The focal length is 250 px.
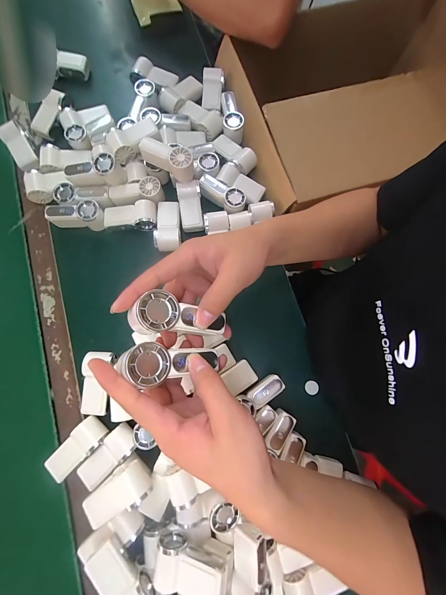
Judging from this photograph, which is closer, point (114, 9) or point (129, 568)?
point (129, 568)

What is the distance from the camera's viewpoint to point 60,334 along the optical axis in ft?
1.382

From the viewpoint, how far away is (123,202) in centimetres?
43.9

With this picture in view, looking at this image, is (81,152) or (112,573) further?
(81,152)

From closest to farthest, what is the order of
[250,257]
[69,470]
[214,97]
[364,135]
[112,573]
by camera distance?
[250,257]
[112,573]
[69,470]
[214,97]
[364,135]

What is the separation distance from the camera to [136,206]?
1.427 feet

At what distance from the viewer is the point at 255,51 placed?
1.519 ft

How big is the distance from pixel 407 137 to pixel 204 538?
832 mm

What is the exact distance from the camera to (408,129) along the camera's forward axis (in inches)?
20.81

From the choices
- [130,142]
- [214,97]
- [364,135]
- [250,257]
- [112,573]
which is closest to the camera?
[250,257]

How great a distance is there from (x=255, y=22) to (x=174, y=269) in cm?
52.7

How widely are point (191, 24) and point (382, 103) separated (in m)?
0.419

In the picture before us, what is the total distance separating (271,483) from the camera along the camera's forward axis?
0.210 meters

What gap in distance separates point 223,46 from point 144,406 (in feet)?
1.975

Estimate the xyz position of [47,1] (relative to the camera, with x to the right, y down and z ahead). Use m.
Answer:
(-0.405, -0.683, 0.570)

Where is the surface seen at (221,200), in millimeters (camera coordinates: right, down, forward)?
(-4, -175, 446)

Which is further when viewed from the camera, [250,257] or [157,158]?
[157,158]

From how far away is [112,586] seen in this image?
305mm

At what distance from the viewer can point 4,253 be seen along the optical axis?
0.503 metres

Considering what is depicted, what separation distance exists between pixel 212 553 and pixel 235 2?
82.9 cm

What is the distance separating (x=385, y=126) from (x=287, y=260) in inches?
17.05

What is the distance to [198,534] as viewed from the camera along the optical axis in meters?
0.339

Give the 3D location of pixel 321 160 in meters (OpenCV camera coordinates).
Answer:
(0.228, -0.319, 0.576)
